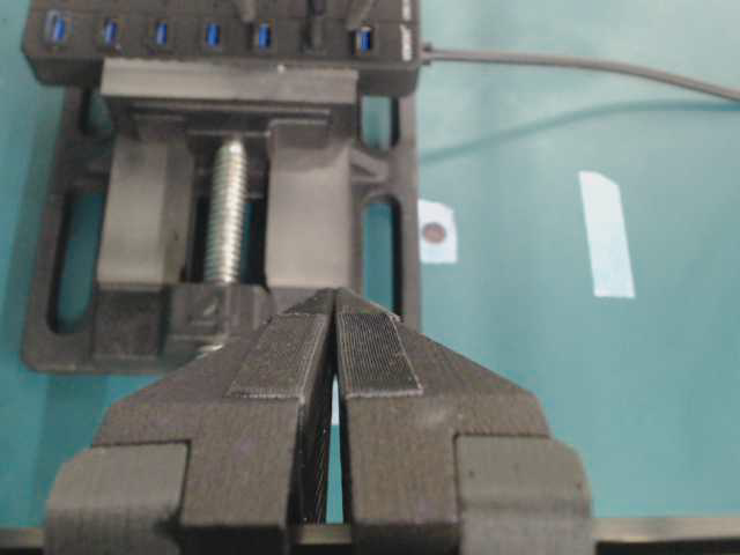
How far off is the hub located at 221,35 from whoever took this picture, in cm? 29.5
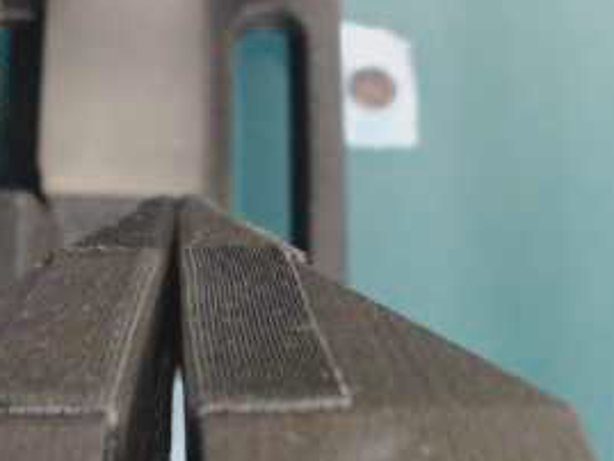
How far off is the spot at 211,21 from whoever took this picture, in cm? 31.6
